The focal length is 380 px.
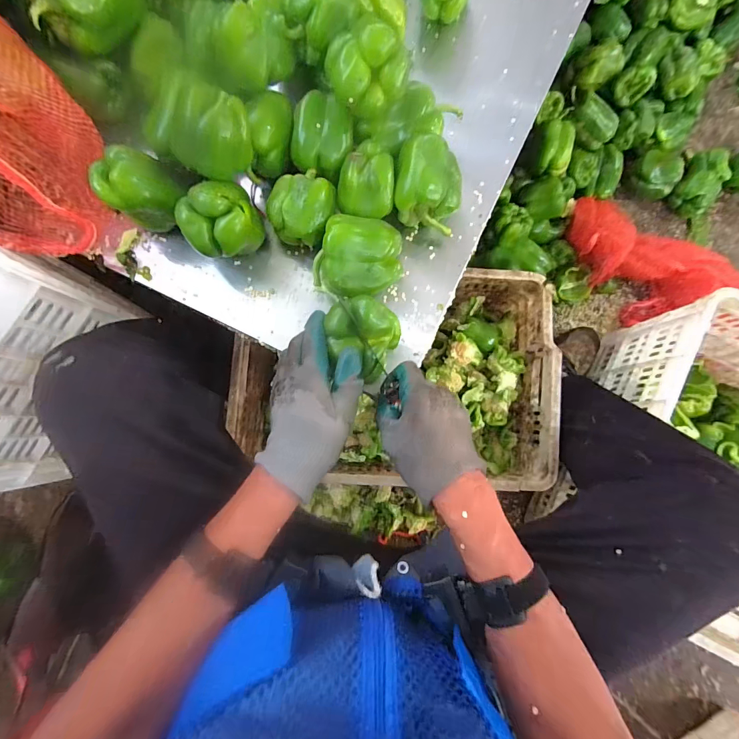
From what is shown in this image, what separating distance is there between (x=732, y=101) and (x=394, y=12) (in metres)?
1.060

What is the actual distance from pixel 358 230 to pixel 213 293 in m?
0.208

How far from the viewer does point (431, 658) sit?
29.7 cm

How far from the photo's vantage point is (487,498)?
1.213 feet

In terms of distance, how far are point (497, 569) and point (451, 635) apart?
0.215ft

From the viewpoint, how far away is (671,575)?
37.2 cm

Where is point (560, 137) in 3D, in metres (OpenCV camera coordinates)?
(0.388, -0.471, 0.780)

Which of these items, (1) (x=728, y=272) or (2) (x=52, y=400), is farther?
(1) (x=728, y=272)

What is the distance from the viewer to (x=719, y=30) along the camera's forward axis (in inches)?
37.42

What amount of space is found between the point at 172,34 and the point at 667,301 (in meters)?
1.058

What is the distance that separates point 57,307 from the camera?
0.466 meters

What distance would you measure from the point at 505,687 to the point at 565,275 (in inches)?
30.58

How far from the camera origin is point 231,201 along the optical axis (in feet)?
1.411

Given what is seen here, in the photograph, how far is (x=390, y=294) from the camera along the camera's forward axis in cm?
49.9

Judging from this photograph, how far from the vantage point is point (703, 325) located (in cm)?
59.7

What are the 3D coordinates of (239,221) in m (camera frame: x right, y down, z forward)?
(-0.149, -0.169, 0.439)

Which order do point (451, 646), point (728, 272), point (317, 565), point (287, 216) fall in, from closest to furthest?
point (451, 646), point (317, 565), point (287, 216), point (728, 272)

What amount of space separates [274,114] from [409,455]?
43.3cm

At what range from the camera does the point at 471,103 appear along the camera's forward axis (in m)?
0.557

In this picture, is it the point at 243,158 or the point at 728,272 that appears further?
the point at 728,272

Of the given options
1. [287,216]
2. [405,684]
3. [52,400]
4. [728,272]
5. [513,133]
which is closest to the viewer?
[405,684]

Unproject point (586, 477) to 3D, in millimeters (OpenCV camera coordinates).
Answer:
(299, 149, 531)

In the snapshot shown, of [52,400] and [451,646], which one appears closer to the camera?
[451,646]
